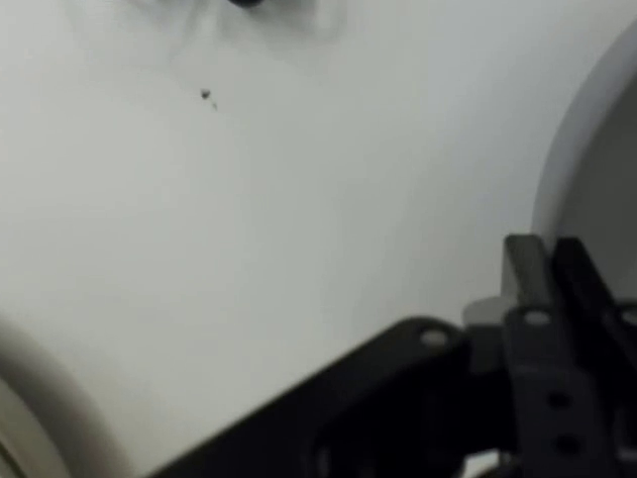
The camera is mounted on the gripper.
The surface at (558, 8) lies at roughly 22.8 cm from the camera.
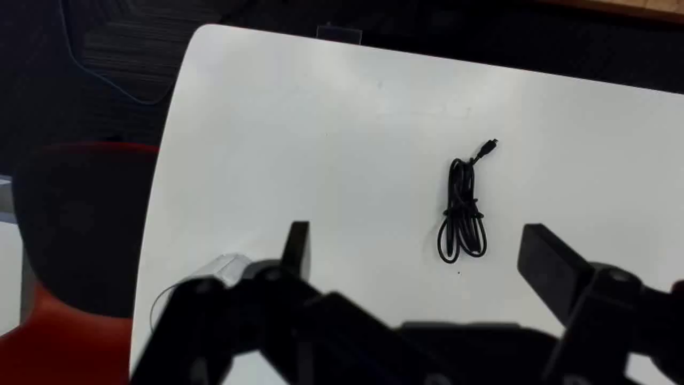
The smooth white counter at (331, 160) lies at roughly 54.9 cm from the camera.
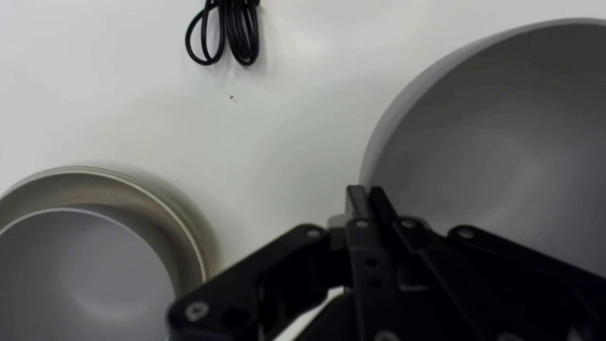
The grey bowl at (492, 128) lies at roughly 24.9 cm from the camera.
